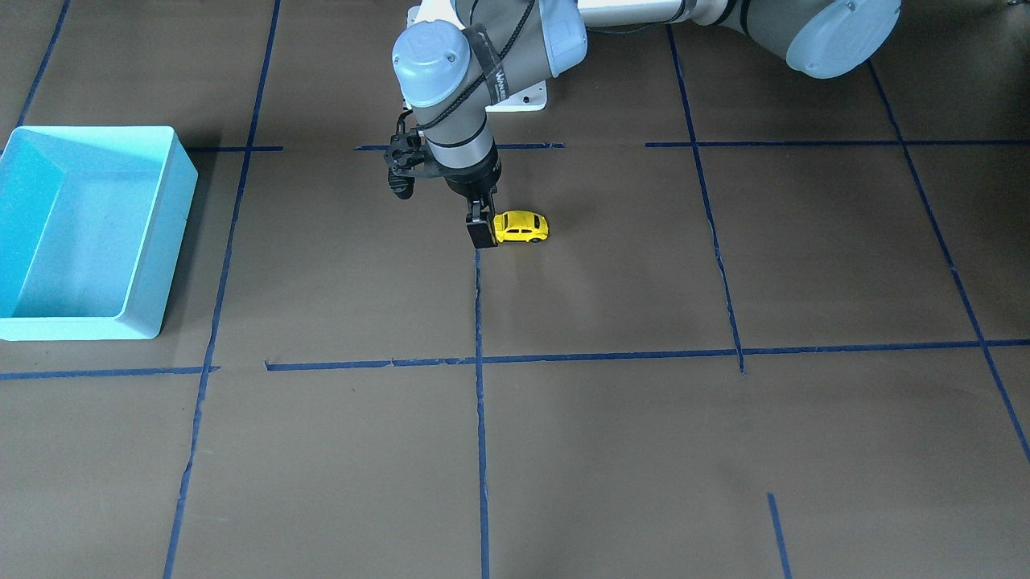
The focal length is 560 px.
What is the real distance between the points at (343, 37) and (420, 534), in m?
0.914
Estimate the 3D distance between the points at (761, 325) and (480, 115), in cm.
56.4
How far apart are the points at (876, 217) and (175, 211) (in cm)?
116.4
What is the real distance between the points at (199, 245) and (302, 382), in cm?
29.5
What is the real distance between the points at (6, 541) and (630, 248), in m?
0.952
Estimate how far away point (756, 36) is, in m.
0.740
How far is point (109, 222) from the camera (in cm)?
89.1
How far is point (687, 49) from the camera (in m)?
1.118
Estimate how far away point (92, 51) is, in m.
1.046
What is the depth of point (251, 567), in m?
0.710
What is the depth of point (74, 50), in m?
1.041
